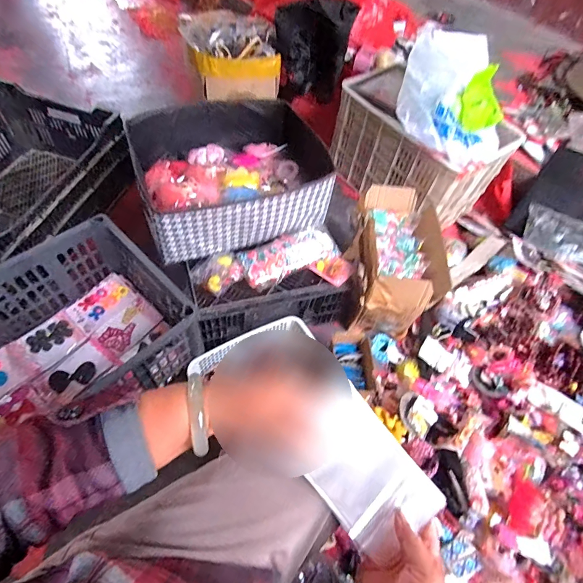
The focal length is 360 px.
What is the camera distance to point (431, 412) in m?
0.85

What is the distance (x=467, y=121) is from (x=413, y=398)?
30.05 inches

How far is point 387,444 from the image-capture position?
1.225 ft

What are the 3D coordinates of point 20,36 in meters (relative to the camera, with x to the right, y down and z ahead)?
(-1.263, -1.185, 1.678)

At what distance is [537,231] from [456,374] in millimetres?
606

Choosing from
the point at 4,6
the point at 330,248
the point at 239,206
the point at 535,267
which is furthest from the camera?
the point at 4,6

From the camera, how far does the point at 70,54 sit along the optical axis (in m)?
1.63

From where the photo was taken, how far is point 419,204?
112.1 cm

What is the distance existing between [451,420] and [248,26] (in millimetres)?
1490

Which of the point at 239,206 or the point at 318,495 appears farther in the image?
the point at 239,206

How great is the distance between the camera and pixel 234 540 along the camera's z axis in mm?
353

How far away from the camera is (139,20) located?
72.00 inches

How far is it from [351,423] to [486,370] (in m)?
0.72

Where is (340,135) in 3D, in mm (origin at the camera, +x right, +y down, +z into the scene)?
(174, -553, 1279)

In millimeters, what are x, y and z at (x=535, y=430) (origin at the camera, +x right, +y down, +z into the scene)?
(585, 335, 866)

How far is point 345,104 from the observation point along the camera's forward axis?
46.78 inches

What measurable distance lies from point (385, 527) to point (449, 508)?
523mm

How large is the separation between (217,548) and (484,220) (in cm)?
132.5

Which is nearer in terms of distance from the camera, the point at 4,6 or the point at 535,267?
the point at 535,267

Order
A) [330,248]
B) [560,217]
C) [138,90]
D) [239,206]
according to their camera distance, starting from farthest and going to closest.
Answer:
[138,90] > [560,217] > [330,248] > [239,206]

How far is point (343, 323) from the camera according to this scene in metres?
1.00

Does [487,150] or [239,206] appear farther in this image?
[487,150]

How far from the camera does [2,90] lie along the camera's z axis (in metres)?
1.06
